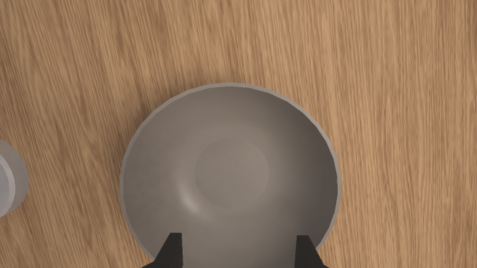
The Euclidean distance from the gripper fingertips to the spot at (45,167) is 0.232 m.
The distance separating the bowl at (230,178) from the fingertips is 0.123 m.
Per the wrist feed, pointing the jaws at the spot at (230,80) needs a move up.
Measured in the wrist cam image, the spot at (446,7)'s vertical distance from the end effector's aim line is 0.150 m up.
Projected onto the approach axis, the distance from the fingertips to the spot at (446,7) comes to 0.139 m.
